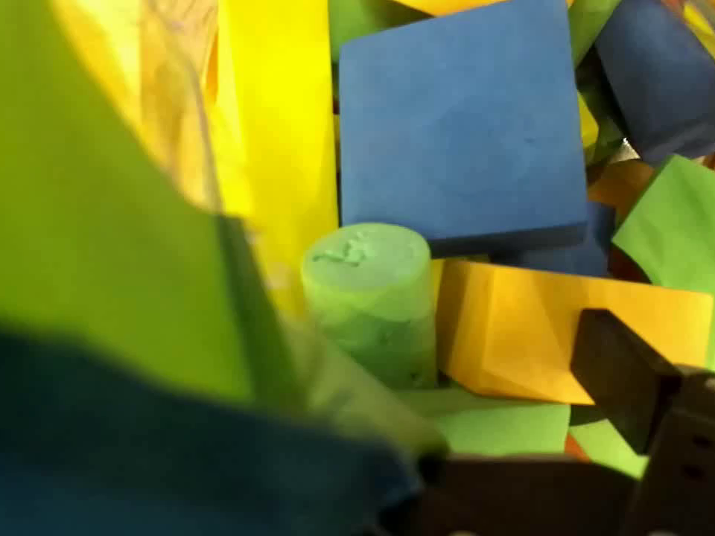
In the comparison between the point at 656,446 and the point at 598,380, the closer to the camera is the point at 656,446.
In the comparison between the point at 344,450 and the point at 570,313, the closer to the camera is the point at 344,450.
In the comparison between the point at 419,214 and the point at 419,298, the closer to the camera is the point at 419,298.
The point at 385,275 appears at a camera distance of sixteen centimetres.
